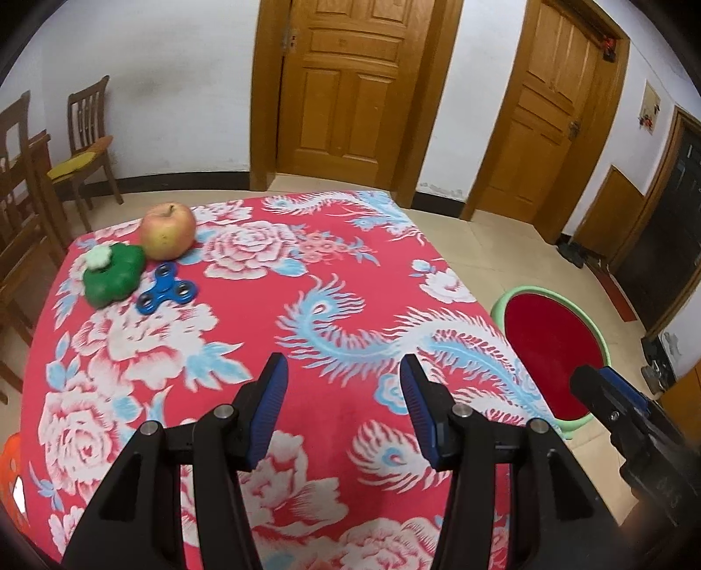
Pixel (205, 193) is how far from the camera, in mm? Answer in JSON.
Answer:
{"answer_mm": 1426}
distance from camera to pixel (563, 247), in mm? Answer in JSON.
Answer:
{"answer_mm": 1630}
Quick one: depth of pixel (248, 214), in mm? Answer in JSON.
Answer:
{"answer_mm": 356}
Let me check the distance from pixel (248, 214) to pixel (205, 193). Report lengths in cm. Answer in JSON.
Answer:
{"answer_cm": 139}
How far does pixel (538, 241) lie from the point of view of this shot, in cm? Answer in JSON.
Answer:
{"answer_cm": 168}
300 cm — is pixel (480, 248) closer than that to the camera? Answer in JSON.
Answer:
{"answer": true}
